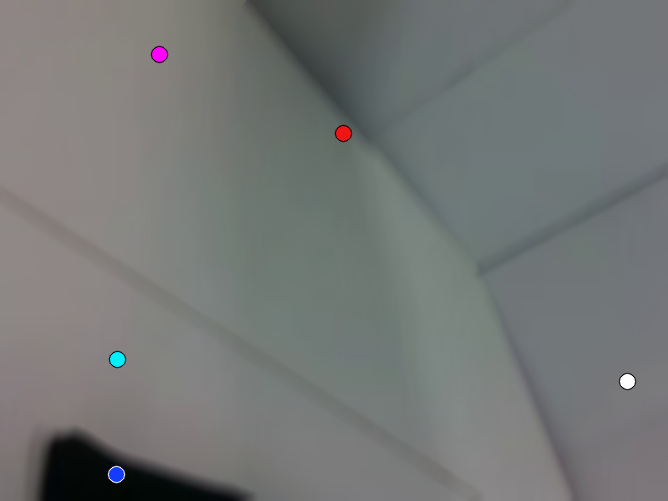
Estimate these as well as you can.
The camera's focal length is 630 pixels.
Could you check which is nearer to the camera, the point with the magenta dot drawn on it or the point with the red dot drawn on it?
the point with the magenta dot drawn on it
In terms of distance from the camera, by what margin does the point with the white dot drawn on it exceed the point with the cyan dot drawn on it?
Roughly 641 millimetres farther from the camera.
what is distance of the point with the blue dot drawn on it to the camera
274 millimetres.
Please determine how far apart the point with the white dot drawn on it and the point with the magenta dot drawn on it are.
Best guess: 810 millimetres.
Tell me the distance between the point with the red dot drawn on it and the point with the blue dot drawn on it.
Around 707 millimetres.
